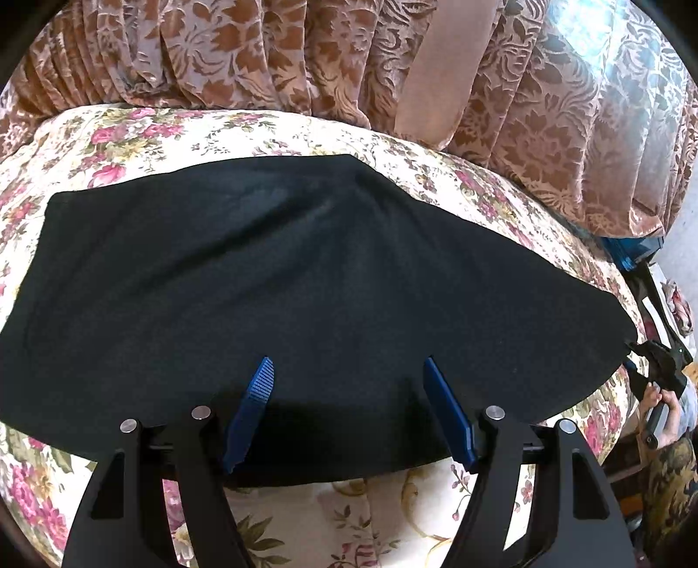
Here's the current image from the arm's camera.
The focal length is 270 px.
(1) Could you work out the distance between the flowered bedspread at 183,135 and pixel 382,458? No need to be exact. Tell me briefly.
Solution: Roughly 40 cm.
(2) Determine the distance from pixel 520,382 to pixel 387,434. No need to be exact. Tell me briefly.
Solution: Roughly 11 cm in a straight line.
